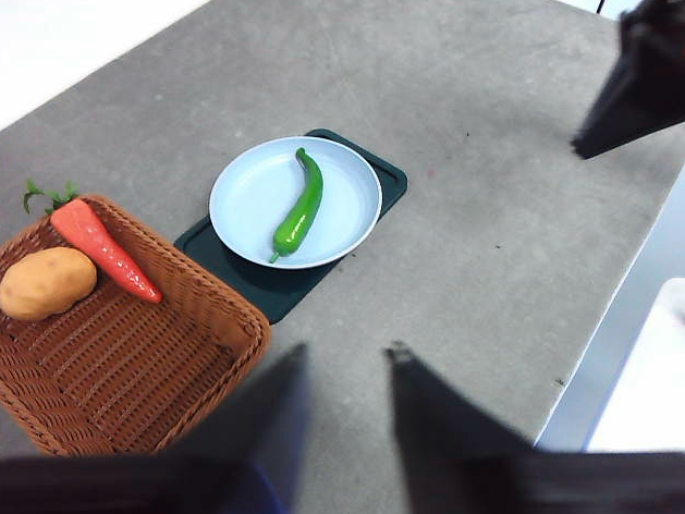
- How far does the surface at (127, 190) lie from the point of view of this shot?
- 62.9 centimeters
- In three-dimensional space, how far apart are the surface at (57, 176) and the surface at (278, 217)?
- 30.0 centimeters
- How much distance separates the camera from the surface at (57, 176)?
- 64.4 centimeters
- Does the surface at (213, 282) or the surface at (327, 173) sit farther from the camera?
- the surface at (327, 173)
- What's the z-distance of the surface at (273, 237) from the camera?
- 55.7 centimeters
- Is the surface at (278, 217) nearer the camera than the surface at (174, 127), or is it the reverse?
- the surface at (278, 217)
